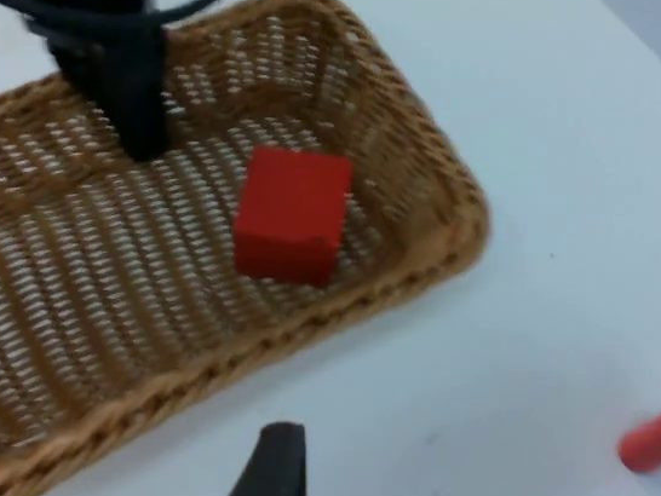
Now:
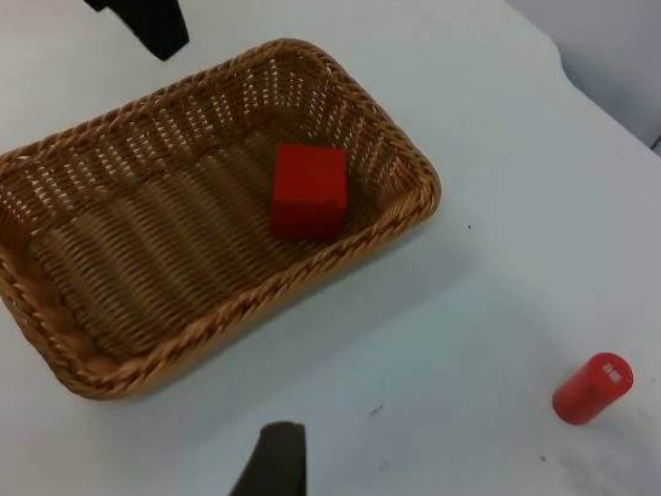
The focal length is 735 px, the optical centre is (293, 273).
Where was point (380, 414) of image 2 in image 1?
[436, 437]
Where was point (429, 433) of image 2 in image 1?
[484, 463]
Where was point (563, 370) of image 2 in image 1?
[633, 415]
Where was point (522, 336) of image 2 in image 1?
[593, 374]
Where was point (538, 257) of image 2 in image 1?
[619, 291]
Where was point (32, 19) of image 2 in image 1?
hidden
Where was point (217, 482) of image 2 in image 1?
hidden
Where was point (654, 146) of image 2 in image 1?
out of view
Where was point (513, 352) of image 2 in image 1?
[582, 389]
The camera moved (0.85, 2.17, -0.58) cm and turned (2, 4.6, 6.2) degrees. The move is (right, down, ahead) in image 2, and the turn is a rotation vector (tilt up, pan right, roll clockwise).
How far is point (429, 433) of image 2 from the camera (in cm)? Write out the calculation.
In image 1: (484, 463)
Lens distortion: small
Corrected for the turn = (484, 463) rotated by (-2, -4.6, -6.2) degrees = (444, 468)
Shift in y = 468 − 433 = 35 px
Pixels from centre = 468 − 273 = 195 px
Depth = (focal length × move down − pixels from centre × move ahead) ÷ shift = (735 × 2.17 − 195 × (-0.58)) ÷ 35 = (1594.95 − (-113.1)) ÷ 35 = 1708.05 ÷ 35 = 48.8 cm
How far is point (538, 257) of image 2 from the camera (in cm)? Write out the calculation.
In image 1: (619, 291)
Lens distortion: small
Corrected for the turn = (619, 291) rotated by (-2, -4.6, -6.2) degrees = (552, 285)
Shift in y = 285 − 257 = 28 px
Pixels from centre = 285 − 273 = 12 px
Depth = (focal length × move down − pixels from centre × move ahead) ÷ shift = (735 × 2.17 − 12 × (-0.58)) ÷ 28 = (1594.95 − (-6.96)) ÷ 28 = 1601.91 ÷ 28 = 57.2 cm
